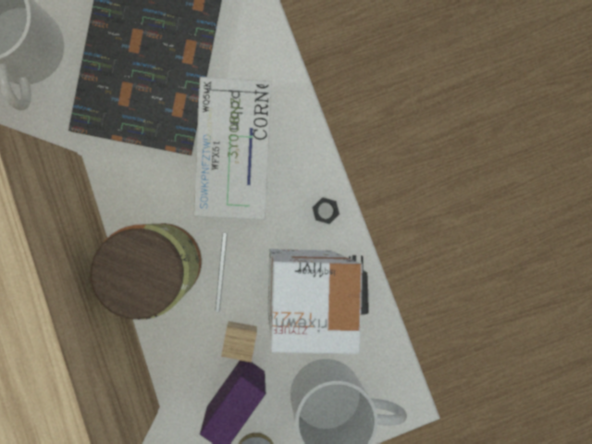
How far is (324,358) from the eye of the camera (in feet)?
2.083

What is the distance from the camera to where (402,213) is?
62.03 inches

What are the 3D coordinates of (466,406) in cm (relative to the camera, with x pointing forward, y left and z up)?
(159.0, -45.7, -49.4)

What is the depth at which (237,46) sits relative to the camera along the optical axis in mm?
627

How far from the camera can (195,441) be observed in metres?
0.626

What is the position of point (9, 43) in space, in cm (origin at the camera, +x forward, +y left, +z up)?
(60.7, 29.8, 18.7)

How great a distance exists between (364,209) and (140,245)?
1136 mm

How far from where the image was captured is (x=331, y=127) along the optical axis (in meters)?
1.561

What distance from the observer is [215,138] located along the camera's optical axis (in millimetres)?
553

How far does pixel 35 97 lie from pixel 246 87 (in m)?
0.235

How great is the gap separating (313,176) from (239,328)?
179 millimetres

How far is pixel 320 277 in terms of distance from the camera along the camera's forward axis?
0.444 metres

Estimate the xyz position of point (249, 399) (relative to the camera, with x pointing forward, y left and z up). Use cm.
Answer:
(54.6, 4.3, -16.4)

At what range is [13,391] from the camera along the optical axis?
0.404 m

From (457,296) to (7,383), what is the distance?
1344 millimetres

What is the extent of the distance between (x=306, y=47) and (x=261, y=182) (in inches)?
42.81

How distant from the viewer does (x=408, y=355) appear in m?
0.641
